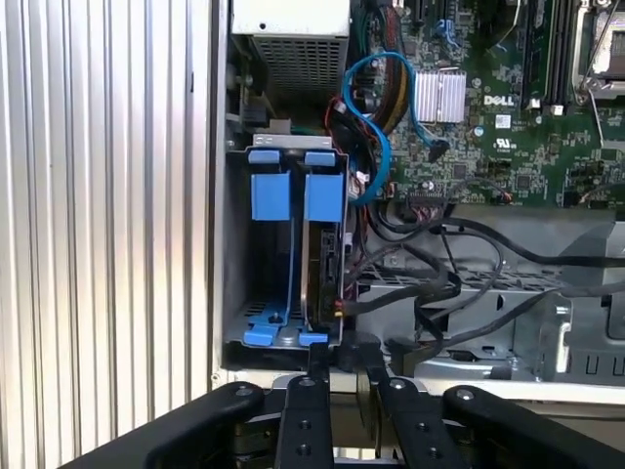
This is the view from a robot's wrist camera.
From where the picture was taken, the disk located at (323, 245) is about 226 millimetres away.
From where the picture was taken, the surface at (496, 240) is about 359 millimetres away.
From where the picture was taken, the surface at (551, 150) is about 339 millimetres away.
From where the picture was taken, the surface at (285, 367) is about 218 millimetres away.
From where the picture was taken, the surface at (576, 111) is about 337 millimetres away.
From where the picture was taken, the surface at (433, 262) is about 343 millimetres away.
